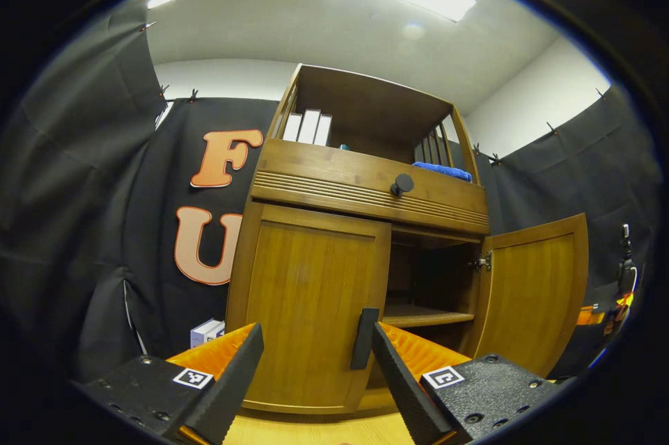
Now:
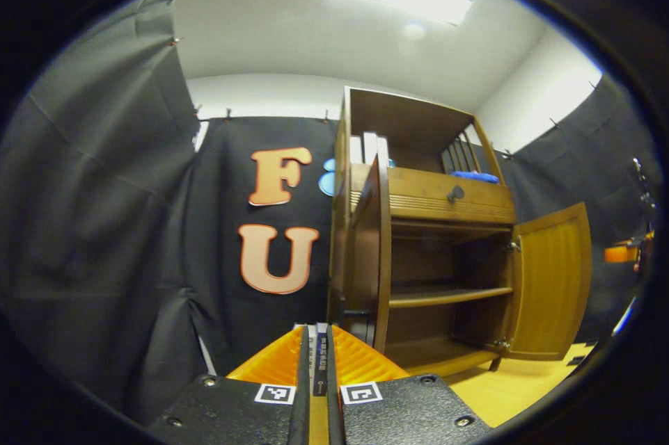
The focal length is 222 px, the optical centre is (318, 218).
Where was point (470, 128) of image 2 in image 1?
[447, 119]
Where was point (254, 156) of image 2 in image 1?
[206, 136]
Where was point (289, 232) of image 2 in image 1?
[224, 218]
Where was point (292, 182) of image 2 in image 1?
[236, 165]
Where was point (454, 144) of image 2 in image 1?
[428, 138]
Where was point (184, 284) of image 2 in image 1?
[122, 263]
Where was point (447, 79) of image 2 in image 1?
[443, 78]
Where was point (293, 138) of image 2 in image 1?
[251, 121]
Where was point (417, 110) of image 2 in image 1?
[384, 93]
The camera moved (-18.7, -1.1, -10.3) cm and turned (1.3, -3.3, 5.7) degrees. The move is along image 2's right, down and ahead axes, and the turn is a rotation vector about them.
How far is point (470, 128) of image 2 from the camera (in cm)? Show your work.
Match in image 1: (447, 119)
Lens distortion: too large to triangulate
Depth by eye ≈ 81.3 cm
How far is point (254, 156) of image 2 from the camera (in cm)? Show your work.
Match in image 1: (206, 136)
Lens distortion: too large to triangulate
Depth by eye ≈ 99.1 cm
